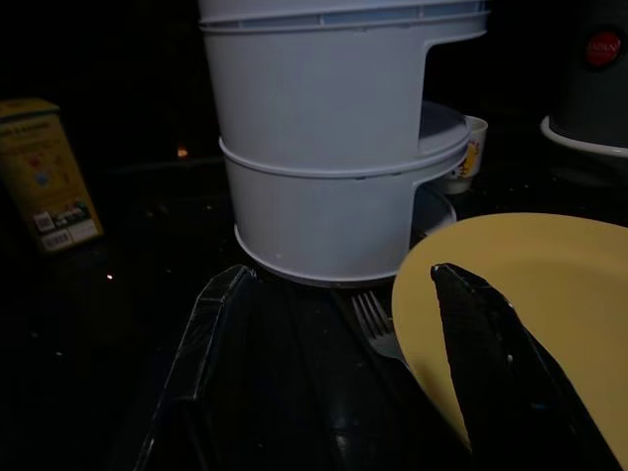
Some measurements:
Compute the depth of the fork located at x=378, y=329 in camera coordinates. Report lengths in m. 0.304 m
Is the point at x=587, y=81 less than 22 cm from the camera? no
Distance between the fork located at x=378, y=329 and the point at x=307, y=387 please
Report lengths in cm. 7.3 cm
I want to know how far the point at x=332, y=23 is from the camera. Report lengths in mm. 246 mm
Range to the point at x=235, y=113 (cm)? 31.0 cm
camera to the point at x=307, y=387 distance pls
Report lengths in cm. 26.4 cm
